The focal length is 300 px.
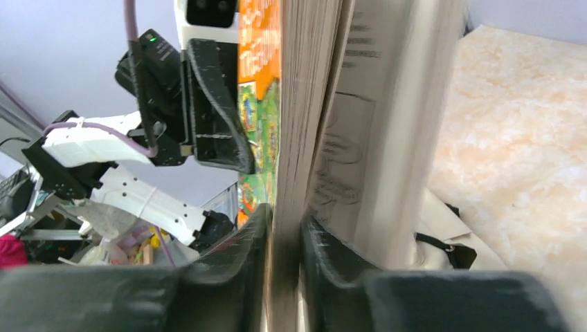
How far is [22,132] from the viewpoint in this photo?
678mm

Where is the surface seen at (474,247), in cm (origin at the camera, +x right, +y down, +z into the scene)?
(23.4, 10.3, 38.4)

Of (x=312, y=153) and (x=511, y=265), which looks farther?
(x=511, y=265)

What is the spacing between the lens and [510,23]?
656 millimetres

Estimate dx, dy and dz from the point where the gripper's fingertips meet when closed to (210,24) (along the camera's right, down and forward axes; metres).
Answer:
(-0.067, -0.143, 0.105)

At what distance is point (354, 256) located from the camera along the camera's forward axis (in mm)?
84

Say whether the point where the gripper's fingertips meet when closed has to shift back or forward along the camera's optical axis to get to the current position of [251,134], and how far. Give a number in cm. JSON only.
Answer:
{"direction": "forward", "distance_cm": 5.0}

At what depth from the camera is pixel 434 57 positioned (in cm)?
11.2

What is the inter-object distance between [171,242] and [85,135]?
512 millimetres

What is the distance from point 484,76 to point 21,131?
40.68 inches

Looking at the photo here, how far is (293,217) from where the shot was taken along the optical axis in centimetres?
11.6

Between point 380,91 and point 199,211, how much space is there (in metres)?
0.517

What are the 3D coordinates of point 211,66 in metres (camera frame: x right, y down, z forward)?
(-0.064, -0.080, 0.233)

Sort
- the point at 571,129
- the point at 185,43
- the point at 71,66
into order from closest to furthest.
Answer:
the point at 185,43 → the point at 571,129 → the point at 71,66

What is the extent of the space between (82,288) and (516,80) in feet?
2.377

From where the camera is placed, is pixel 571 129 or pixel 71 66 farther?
pixel 71 66

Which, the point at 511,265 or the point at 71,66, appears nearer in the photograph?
the point at 511,265

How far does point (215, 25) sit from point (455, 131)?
1.636ft

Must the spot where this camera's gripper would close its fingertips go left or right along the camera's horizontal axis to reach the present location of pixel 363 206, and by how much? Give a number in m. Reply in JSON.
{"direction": "right", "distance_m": 0.038}

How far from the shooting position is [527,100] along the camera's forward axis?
0.526 m

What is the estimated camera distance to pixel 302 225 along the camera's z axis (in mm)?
115

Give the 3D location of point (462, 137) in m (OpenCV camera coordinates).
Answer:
(0.316, -0.057, 0.556)

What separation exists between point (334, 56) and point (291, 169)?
0.044 meters

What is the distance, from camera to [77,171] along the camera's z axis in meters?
0.467

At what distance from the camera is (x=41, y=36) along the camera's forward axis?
61.8cm

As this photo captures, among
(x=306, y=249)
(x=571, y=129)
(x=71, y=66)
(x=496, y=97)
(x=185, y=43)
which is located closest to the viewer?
(x=306, y=249)

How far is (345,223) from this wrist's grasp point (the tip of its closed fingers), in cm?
3.2
